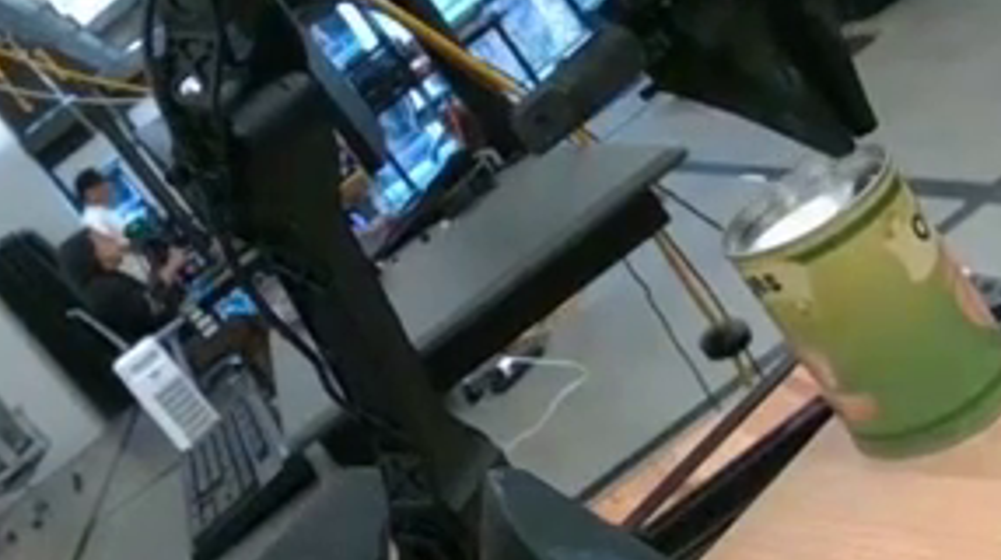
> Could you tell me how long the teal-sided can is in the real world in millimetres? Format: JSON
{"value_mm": 115}
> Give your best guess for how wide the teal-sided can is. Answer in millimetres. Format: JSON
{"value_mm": 65}
